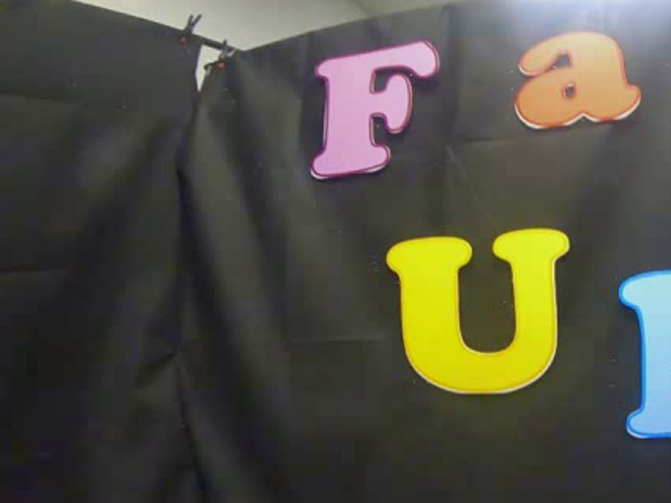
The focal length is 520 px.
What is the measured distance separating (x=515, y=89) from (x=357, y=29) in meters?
0.388

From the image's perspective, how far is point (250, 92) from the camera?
105.6cm

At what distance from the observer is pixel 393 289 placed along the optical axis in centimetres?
89.0

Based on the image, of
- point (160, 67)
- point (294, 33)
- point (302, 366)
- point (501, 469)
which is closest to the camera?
point (501, 469)

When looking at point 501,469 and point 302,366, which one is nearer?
point 501,469

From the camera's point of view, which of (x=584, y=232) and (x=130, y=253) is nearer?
(x=584, y=232)

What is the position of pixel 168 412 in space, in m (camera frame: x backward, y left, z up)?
(-0.913, 0.339, -0.321)

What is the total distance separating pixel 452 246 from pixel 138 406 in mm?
651

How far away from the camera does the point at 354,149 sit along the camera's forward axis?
37.59 inches

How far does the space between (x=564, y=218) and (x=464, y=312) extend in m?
0.245

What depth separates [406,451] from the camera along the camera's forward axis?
32.47 inches

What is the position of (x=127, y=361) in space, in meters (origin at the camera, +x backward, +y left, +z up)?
(-0.880, 0.396, -0.204)

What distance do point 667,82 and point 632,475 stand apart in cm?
77.9

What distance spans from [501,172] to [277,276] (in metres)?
0.451

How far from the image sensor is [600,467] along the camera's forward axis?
67.8cm

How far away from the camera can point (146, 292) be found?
0.951m

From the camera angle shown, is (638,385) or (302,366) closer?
(638,385)

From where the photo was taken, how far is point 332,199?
965 mm

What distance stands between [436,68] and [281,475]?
0.914 metres

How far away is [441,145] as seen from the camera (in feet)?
2.927

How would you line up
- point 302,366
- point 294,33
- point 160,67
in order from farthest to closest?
point 294,33 → point 160,67 → point 302,366

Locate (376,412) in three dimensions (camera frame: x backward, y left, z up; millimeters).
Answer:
(-853, -60, -314)

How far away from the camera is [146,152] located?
1005 millimetres
